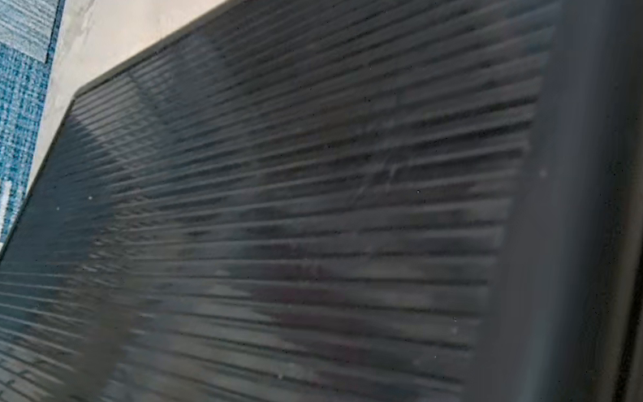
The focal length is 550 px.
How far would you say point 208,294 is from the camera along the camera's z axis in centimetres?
15.2

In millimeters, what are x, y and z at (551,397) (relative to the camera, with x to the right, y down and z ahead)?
(34, 27, 80)

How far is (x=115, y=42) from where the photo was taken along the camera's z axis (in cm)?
48.8

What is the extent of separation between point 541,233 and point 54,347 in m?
0.18

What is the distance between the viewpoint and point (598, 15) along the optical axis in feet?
0.36

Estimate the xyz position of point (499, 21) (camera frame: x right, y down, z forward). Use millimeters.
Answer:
(38, -35, 132)

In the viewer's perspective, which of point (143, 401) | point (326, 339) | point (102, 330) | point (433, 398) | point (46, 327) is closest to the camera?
point (433, 398)

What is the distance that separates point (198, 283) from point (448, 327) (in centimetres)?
8.4

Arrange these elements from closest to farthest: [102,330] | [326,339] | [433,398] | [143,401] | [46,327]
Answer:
[433,398], [326,339], [143,401], [102,330], [46,327]

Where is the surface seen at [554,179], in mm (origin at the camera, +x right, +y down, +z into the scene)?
(39, -2, 98)

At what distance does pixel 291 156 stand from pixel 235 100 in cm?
5.2

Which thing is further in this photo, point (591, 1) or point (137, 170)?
point (137, 170)

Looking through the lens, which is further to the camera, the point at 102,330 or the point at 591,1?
the point at 102,330

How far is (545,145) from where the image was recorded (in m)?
0.10

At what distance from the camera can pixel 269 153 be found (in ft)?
0.55

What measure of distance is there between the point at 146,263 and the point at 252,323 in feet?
0.22

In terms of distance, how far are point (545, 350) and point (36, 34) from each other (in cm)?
73.1

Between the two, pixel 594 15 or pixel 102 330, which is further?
pixel 102 330

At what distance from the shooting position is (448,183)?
116 mm

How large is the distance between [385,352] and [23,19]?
707 mm

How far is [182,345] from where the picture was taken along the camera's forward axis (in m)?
0.15

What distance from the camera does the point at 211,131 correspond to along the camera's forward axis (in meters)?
0.20

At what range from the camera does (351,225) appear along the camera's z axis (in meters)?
0.13
